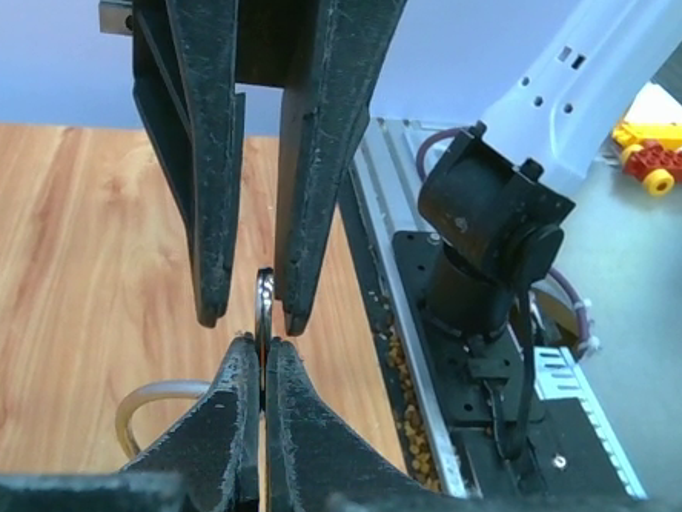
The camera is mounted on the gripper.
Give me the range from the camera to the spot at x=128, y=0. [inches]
about 6.7 in
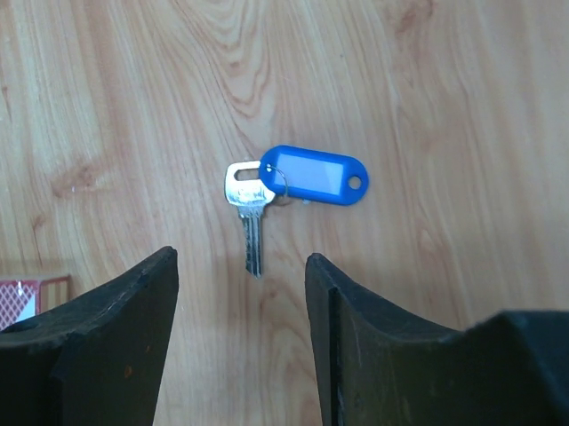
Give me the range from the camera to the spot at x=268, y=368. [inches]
about 6.9 in
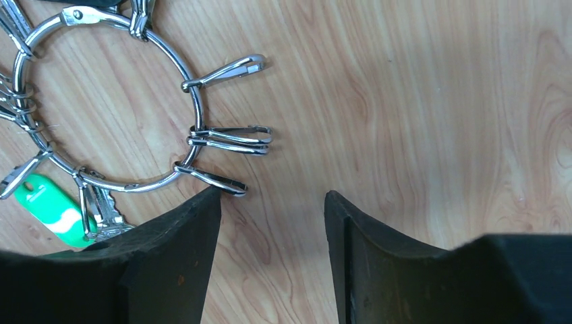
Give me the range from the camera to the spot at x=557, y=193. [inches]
about 6.0 in
